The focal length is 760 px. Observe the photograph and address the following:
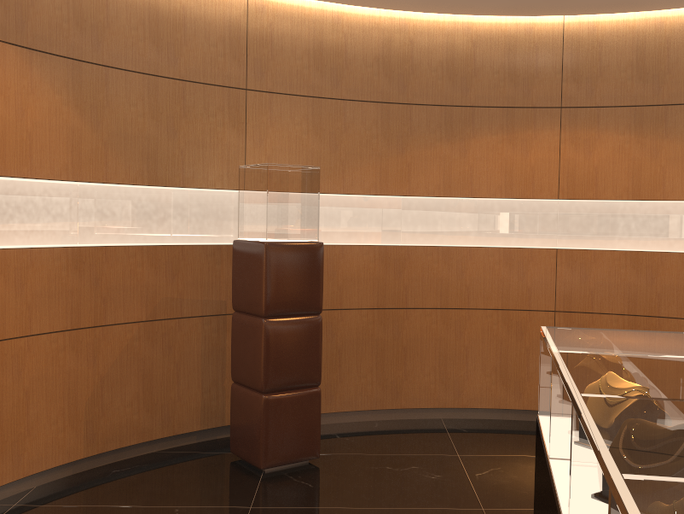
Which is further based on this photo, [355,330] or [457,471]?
[355,330]

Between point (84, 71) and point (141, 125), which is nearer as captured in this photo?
point (84, 71)

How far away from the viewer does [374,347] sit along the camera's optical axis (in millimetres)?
6161

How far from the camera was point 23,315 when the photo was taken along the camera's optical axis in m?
4.47

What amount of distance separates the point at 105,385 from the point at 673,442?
4173 mm

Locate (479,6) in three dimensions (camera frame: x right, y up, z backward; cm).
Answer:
(106, 193, -576)

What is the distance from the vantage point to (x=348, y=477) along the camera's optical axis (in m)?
4.86

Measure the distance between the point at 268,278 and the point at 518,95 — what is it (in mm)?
2734

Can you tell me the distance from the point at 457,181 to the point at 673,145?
1.70 meters

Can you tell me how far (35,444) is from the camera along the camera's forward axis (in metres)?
4.59

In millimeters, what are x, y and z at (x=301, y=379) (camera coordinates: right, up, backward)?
(-266, -807, -5014)

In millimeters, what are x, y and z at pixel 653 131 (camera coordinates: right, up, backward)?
(2456, 984, -5852)

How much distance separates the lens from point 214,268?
5552 millimetres

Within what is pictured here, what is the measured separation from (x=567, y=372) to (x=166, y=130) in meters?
3.80

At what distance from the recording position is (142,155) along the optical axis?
5125 mm

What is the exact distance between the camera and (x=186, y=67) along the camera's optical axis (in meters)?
5.33

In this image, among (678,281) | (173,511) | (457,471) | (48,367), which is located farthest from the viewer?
(678,281)

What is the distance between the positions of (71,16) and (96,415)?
8.20 ft

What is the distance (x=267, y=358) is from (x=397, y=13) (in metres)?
3.01

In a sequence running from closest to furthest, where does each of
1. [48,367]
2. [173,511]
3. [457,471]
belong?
[173,511]
[48,367]
[457,471]

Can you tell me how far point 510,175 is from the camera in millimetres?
6163

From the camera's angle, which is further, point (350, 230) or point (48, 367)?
point (350, 230)

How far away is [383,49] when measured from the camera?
238 inches
